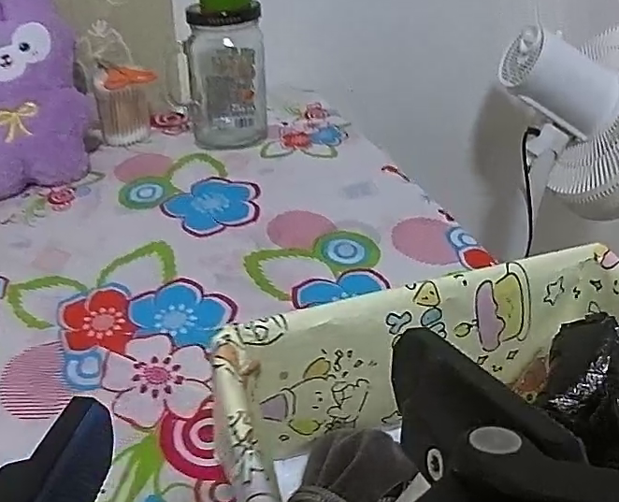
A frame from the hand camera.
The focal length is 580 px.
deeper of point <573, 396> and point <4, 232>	point <4, 232>
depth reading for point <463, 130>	34 inches
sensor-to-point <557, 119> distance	27 inches
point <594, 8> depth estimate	32 inches
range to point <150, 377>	13 inches
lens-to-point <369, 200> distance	19 inches
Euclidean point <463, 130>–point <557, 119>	7 inches
